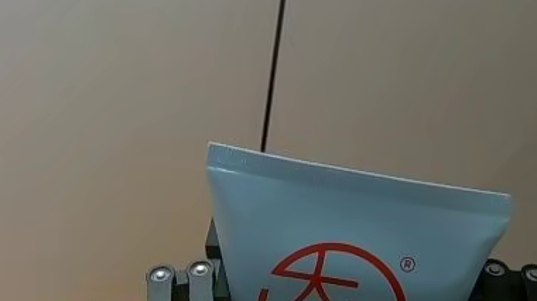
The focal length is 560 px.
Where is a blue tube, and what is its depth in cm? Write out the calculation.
Position in the image: (337, 252)
Edges: (223, 248), (469, 291)
Span in pixels = √((469 − 223)² + (291 − 248)²) = 250 px
Actual span ≈ 6.5 cm
Depth = focal length × actual span / span in pixels = 560 × 6.5 / 250 = 14.6 cm
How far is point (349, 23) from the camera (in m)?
0.418
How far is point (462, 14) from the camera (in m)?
0.439
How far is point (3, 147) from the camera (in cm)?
37.3
